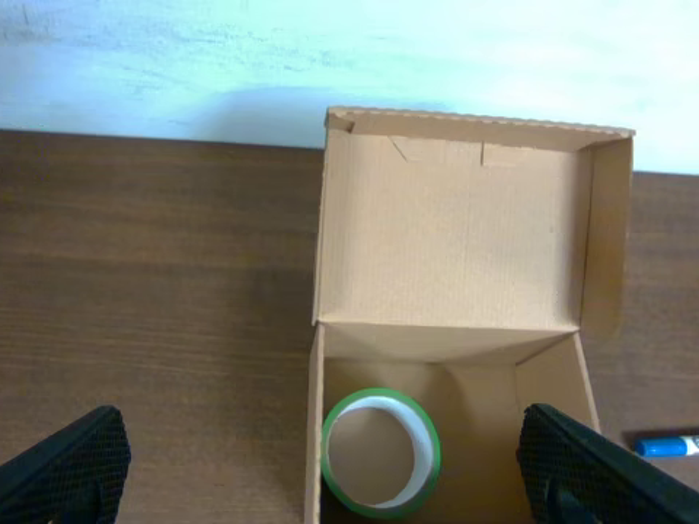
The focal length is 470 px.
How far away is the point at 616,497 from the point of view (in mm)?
67

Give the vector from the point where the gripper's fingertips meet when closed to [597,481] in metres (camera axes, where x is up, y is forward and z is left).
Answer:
(0.001, -0.024, -0.042)

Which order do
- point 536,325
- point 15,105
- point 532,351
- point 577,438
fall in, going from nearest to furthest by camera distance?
point 577,438 < point 536,325 < point 532,351 < point 15,105

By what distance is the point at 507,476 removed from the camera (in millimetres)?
396

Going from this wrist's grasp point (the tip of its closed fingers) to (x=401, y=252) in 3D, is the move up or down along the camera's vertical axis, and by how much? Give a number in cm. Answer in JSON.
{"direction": "up", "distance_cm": 4.1}

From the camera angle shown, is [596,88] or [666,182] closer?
[596,88]

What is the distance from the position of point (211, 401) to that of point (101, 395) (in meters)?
0.092

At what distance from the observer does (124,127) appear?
1.622 feet

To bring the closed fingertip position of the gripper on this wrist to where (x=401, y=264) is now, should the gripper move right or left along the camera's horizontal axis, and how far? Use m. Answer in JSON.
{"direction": "right", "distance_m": 0.041}

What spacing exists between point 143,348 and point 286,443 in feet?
0.490

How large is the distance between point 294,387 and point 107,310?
7.25 inches

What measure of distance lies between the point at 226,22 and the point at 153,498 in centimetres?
38.4

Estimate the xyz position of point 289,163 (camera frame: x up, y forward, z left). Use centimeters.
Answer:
(10.7, 51.1, 6.6)

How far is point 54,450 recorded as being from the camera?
0.071 metres

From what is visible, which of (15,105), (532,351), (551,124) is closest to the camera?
(551,124)

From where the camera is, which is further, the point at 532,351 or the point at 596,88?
the point at 596,88

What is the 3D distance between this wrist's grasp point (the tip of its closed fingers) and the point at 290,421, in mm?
320

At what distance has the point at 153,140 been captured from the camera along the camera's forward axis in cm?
50.6

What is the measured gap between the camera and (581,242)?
1.132 ft

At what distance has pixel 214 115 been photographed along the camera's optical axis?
18.89 inches

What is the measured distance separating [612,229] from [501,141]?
94 millimetres

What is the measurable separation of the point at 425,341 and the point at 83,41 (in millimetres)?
384

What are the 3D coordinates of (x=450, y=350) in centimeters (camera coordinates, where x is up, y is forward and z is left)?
(-7.2, 39.1, -8.2)

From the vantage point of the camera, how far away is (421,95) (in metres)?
0.457

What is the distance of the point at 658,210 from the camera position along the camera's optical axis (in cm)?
54.2

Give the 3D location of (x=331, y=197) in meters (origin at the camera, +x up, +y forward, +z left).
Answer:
(0.044, 0.322, 0.013)

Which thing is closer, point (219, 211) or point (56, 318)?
point (56, 318)
